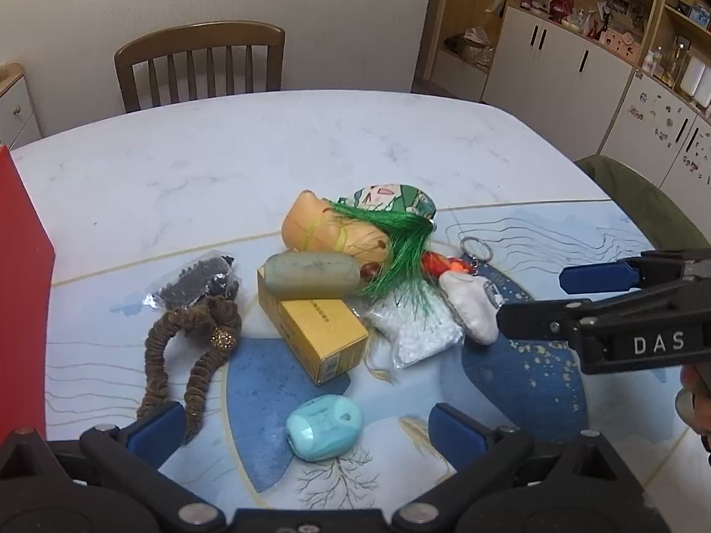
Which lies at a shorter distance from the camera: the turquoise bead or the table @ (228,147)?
The turquoise bead
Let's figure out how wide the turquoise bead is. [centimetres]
3.8cm
